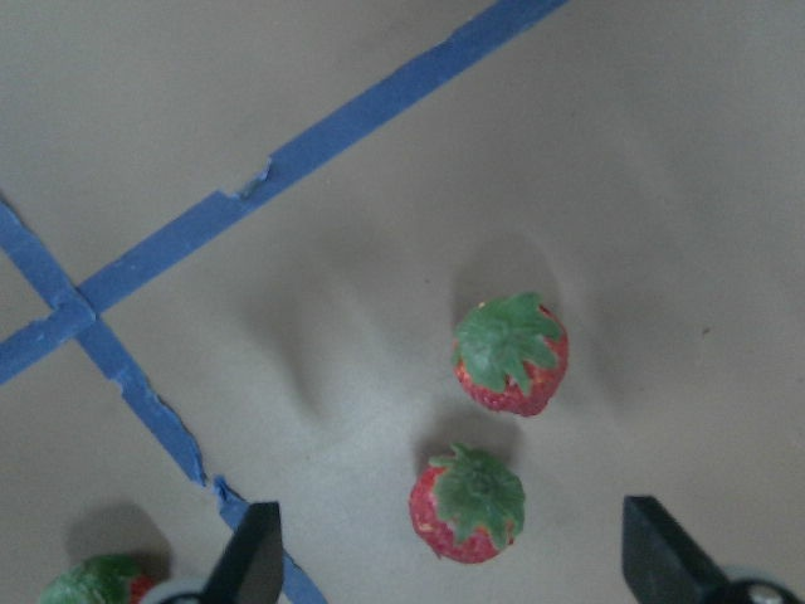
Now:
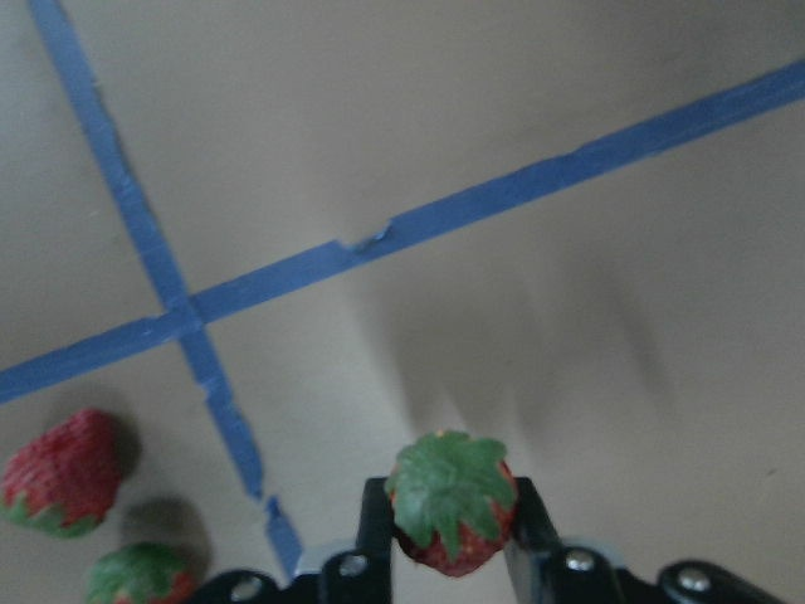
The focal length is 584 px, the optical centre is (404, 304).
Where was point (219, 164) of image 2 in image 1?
[69, 135]
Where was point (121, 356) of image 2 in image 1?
[17, 368]
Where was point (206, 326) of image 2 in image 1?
[102, 315]
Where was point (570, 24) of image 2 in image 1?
out of view
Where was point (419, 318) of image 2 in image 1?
[326, 256]
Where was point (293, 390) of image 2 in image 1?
[212, 362]
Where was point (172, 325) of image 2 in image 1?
[65, 322]
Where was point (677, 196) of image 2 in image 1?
[563, 68]
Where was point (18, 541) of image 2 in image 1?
out of view
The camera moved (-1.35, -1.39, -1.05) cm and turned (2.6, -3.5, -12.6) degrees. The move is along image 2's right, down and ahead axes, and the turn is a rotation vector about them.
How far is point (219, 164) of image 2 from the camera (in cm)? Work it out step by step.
Same point in image 1: (69, 135)
Lens distortion: small
Without the rotation = (69, 135) rotated by (-2.6, 3.5, 12.6) degrees = (158, 106)
Disparity in x = 158 - 219 = -61 px
Pixels from centre = 158 - 404 = -246 px
Depth = (focal length · move right - pixels from centre · move ahead) / disparity = (584 · (-1.35) - (-246) · (-1.05)) / (-61) = (-788.4 - 258.3) / (-61) = -1046.7 / (-61) = 17.2 cm
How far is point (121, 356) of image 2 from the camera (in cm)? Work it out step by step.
Same point in image 1: (17, 368)
Lens distortion: small
Without the rotation = (17, 368) rotated by (-2.6, 3.5, 12.6) degrees = (58, 312)
Disparity in x = 58 - 121 = -63 px
Pixels from centre = 58 - 404 = -346 px
Depth = (focal length · move right - pixels from centre · move ahead) / disparity = (584 · (-1.35) - (-346) · (-1.05)) / (-63) = (-788.4 - 363.3) / (-63) = -1151.7 / (-63) = 18.3 cm
